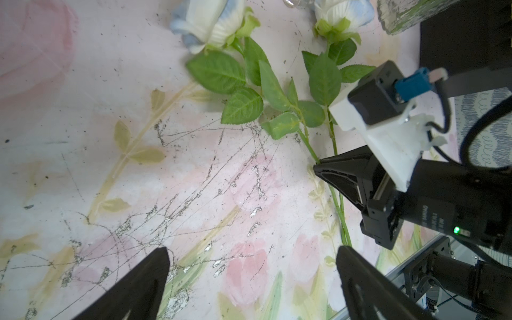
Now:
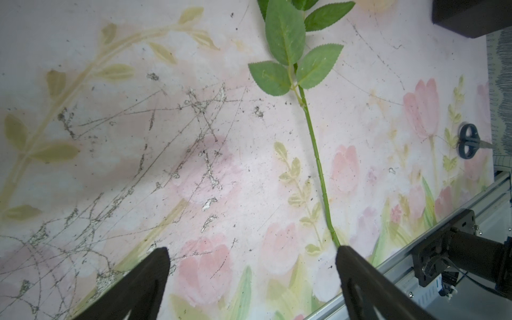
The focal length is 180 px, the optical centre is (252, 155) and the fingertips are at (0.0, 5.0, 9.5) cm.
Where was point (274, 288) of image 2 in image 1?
[298, 294]
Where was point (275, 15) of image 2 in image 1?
[320, 68]
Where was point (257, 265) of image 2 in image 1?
[287, 271]
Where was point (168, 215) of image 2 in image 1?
[224, 218]
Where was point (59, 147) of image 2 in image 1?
[151, 151]
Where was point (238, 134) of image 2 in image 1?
[282, 154]
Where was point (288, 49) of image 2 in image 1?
[325, 93]
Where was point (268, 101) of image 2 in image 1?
[304, 131]
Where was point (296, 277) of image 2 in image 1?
[316, 285]
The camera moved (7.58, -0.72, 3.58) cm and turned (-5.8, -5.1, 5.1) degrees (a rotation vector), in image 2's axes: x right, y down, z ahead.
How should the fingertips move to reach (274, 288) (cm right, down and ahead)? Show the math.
Match in image 1: (298, 294)
Lens distortion: small
Corrected for the turn = (298, 294) rotated by (5.8, 5.1, -5.1) degrees = (323, 265)
Shift in x = 323 - 274 = 49 px
Pixels from centre = 323 - 252 = 71 px
Depth = (focal length × move right - pixels from centre × move ahead) / shift = (180 × 7.58 - 71 × 3.58) / 49 = (1364.4 - 254.18) / 49 = 1110.22 / 49 = 22.7 cm
Right of the camera ≈ 2.7 cm
Down from the camera ≈ 15.7 cm
From the fingertips = (right, down, depth) - fingertips = (2.7, 15.7, 22.7) - (0.0, 5.0, 9.5) = (2.7, 10.7, 13.2) cm
Between the fingers? no
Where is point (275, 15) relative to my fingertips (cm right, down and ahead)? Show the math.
Match in image 1: (320, 68)
Lens distortion: small
Corrected for the turn = (320, 68) rotated by (5.8, 5.1, -5.1) degrees = (334, 33)
Shift in x = 334 - 275 = 59 px
Pixels from centre = 334 - 252 = 82 px
Depth = (focal length × move right - pixels from centre × move ahead) / shift = (180 × 7.58 - 82 × 3.58) / 59 = (1364.4 - 293.56) / 59 = 1070.84 / 59 = 18.1 cm
Right of the camera ≈ 2.4 cm
Down from the camera ≈ -13.3 cm
From the fingertips = (right, down, depth) - fingertips = (2.4, -13.3, 18.1) - (0.0, 5.0, 9.5) = (2.4, -18.3, 8.6) cm
Between the fingers? no
